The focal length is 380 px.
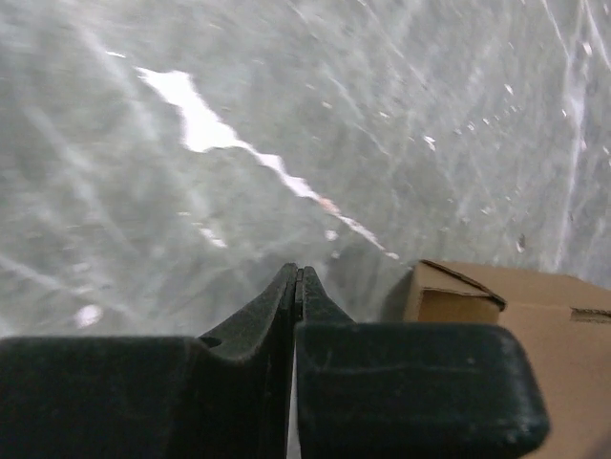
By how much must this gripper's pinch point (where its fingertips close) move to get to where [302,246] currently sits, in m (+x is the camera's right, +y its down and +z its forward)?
(-0.001, -0.009, 0.005)

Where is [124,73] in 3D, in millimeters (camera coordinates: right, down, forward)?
(-64, -52, 126)

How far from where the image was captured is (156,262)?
13.9cm

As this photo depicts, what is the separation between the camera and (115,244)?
13.4cm

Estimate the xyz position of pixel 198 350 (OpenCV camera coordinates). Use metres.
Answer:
(-0.010, 0.011, 0.034)

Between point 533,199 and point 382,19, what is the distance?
4.45 inches

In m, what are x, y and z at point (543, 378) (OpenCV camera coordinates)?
(0.086, 0.057, 0.139)

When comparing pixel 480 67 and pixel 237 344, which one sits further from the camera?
pixel 480 67

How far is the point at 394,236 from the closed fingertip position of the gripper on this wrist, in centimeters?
4.5

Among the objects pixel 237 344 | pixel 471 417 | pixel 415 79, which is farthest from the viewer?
pixel 415 79

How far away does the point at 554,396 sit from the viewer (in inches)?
5.58

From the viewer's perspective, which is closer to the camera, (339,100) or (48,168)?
(48,168)

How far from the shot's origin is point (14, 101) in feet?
0.389

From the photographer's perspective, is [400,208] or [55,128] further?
[400,208]

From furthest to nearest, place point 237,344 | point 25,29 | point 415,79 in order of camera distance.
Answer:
point 415,79, point 25,29, point 237,344

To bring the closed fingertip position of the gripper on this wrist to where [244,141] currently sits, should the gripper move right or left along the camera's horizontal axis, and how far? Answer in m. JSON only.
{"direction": "left", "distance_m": 0.022}

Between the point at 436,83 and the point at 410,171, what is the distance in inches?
1.52

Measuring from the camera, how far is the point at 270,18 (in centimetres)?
13.6

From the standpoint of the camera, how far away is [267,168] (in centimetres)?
14.5

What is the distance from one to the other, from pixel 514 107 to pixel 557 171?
42mm

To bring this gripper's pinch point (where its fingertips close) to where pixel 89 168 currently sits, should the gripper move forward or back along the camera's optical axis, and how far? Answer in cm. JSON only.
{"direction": "back", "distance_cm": 2.2}

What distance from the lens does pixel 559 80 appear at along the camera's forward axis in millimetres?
177

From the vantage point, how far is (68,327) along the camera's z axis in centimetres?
13.5

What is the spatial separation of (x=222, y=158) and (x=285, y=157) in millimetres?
24

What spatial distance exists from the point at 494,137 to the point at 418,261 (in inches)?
2.64

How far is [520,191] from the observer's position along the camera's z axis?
7.17 inches
